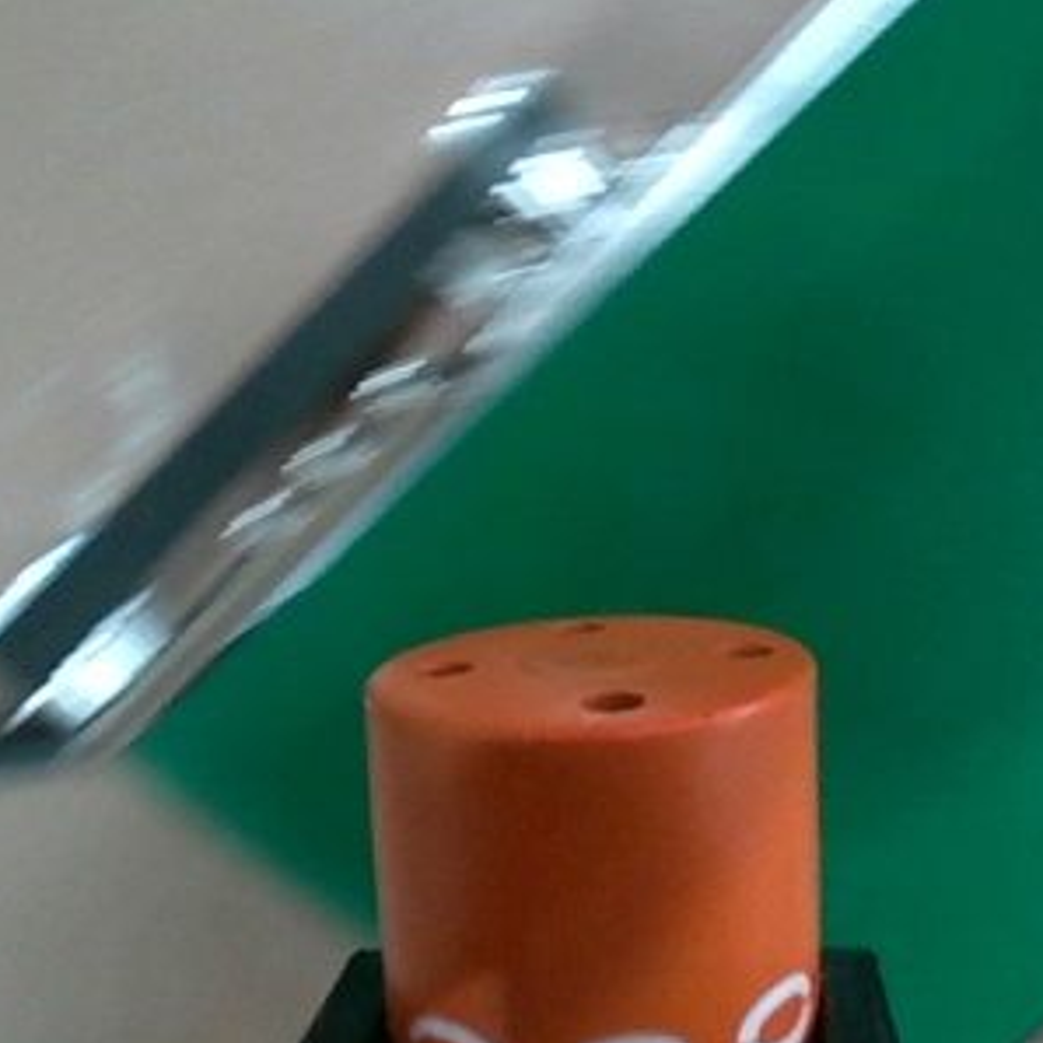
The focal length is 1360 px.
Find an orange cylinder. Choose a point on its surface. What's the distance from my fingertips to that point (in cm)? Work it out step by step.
Where the fingertips would meet: at (615, 1021), depth: about 16.4 cm
Orange cylinder: at (593, 789), depth: about 11.9 cm
Ahead = object depth - fingertip depth = 11.9 - 16.4 = -4.5 cm
Right of the fingertips: about 0.1 cm
Down from the fingertips: about -3.8 cm
Straight-line distance = sqrt(ahead^2 + right^2 + down^2) = sqrt((-4.5)^2 + 0.1^2 + (-3.8)^2) = 5.9 cm
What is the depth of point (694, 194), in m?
0.19
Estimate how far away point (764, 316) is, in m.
0.20
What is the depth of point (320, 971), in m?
0.29
